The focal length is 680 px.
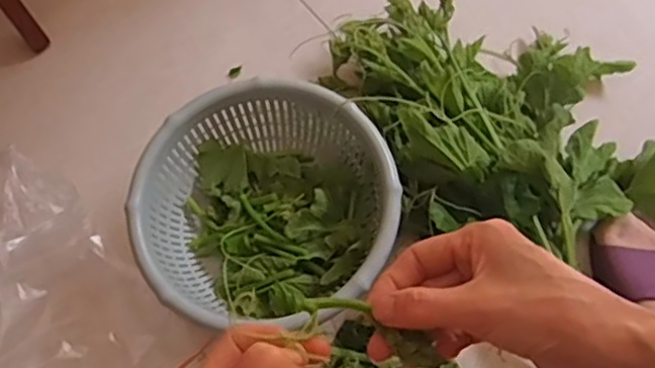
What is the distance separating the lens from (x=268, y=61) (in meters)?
0.909

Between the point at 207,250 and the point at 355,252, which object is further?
the point at 207,250

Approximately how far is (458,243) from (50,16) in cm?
85.5

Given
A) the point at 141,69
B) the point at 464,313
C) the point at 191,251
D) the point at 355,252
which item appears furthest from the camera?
the point at 141,69

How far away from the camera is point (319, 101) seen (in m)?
0.764

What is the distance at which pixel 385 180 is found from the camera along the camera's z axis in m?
0.724

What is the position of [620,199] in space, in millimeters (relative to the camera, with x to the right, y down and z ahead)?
(329, 18, 766)

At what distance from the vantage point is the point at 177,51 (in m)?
0.949

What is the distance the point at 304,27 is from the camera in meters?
0.930

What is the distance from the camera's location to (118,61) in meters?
0.960

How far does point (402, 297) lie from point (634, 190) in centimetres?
56.6

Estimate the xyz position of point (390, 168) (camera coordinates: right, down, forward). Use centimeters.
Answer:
(6.7, -1.7, 71.9)

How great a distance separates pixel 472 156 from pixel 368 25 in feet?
0.732

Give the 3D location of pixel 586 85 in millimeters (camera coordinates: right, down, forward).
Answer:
(331, -126, 869)

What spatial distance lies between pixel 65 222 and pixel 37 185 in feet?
0.198

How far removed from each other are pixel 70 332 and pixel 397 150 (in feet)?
1.348

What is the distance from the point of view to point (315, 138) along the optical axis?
0.827 m

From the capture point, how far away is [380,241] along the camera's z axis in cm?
70.8

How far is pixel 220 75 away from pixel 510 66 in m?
0.386

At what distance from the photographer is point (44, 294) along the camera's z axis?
725 millimetres

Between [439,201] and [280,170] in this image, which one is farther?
[280,170]

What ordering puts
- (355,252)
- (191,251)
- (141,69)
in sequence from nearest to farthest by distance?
1. (355,252)
2. (191,251)
3. (141,69)

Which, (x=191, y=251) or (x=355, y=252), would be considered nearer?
(x=355, y=252)
